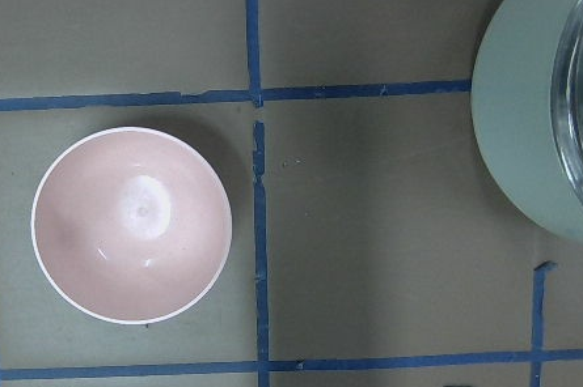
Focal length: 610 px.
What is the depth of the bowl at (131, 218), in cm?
47.2
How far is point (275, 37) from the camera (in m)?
0.497
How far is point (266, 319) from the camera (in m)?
0.530
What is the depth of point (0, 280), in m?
0.528
